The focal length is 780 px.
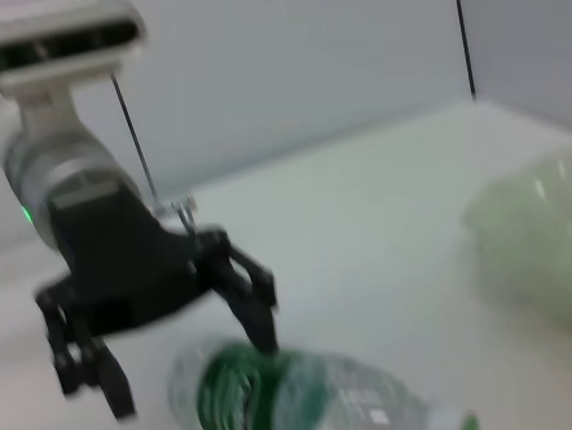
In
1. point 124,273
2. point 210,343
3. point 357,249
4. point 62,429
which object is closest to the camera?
point 124,273

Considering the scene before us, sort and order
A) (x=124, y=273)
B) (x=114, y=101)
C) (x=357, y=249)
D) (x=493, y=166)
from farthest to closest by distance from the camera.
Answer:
(x=114, y=101) → (x=493, y=166) → (x=357, y=249) → (x=124, y=273)

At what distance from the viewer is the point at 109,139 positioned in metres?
0.883

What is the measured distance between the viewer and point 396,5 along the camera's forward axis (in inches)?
35.05

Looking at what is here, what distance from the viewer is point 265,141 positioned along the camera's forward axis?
3.028ft

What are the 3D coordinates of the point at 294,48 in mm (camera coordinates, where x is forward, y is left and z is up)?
(885, -10, 190)

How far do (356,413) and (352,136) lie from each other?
55.6 cm

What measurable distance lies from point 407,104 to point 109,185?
590 millimetres

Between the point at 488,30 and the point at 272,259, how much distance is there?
389 mm

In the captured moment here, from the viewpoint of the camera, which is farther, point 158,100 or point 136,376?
point 158,100

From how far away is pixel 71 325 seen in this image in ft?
1.182

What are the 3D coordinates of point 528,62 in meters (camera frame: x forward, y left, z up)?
(0.811, -0.254, 0.159)

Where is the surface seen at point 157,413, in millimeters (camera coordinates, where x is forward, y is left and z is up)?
(516, 83, -128)

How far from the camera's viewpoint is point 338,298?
23.18 inches

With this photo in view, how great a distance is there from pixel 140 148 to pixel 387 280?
40.6 cm

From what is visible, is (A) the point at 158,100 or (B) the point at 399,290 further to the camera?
(A) the point at 158,100

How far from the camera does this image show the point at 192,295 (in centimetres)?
38.1

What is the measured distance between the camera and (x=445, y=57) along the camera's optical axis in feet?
3.042

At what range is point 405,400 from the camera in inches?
15.48

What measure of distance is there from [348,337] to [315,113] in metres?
0.434

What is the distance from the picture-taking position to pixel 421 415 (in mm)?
384

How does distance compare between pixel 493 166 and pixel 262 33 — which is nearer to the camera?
pixel 493 166

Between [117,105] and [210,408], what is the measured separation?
0.514 meters
